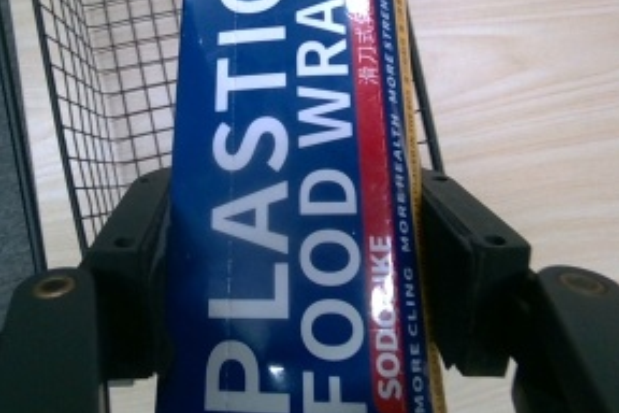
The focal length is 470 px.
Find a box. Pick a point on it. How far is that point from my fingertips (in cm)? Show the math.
Where the fingertips would meet: pixel (284, 203), depth: about 11.4 cm
Box: pixel (304, 349), depth: about 7.6 cm
Forward = object depth - fingertip depth = 7.6 - 11.4 = -3.8 cm
Right of the fingertips: about 0.0 cm
Down from the fingertips: about 2.1 cm
Total distance = sqrt(forward^2 + right^2 + down^2) = sqrt((-3.8)^2 + 0.0^2 + 2.1^2) = 4.3 cm
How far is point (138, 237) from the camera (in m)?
0.075
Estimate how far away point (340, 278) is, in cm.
7.9
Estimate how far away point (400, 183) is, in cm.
8.3
